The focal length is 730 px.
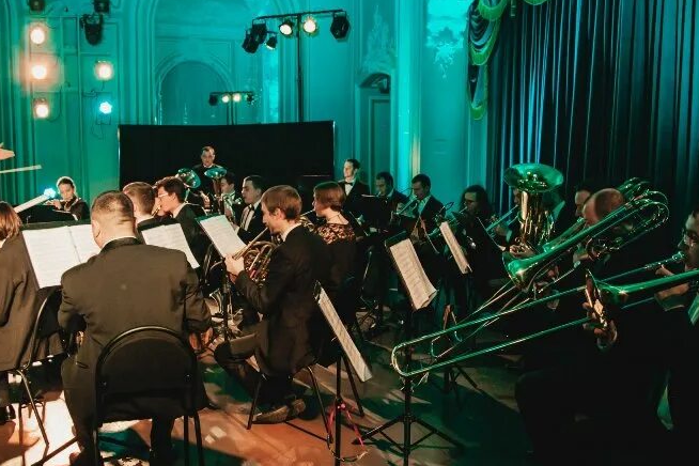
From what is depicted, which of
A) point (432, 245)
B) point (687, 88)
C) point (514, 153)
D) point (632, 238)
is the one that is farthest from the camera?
point (514, 153)

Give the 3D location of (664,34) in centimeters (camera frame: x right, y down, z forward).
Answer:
(230, -145, 556)

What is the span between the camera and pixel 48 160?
10.9 meters

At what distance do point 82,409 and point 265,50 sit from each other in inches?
561

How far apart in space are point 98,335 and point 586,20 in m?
5.22

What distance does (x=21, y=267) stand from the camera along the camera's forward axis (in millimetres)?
3759

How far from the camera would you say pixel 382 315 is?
708cm

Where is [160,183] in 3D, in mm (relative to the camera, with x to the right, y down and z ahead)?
(-1610, -421, 6226)

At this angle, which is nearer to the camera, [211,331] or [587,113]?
[211,331]

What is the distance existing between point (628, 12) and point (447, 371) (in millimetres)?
3240

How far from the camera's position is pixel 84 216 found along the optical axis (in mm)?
8705

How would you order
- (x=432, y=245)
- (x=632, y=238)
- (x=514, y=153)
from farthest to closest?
(x=514, y=153) > (x=432, y=245) > (x=632, y=238)

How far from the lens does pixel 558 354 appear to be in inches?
167

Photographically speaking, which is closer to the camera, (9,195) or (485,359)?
(485,359)

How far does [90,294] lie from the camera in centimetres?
308

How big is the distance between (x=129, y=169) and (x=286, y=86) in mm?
2896

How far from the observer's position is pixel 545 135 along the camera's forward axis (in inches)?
286

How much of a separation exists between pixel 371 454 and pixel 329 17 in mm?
8973

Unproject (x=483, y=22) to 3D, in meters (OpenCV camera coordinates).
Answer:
(1.46, -2.29, 8.21)

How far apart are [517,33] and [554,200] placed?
103 inches

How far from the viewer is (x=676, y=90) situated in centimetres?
545

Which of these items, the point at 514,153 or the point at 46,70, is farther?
the point at 46,70

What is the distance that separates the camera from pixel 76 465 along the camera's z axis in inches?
146
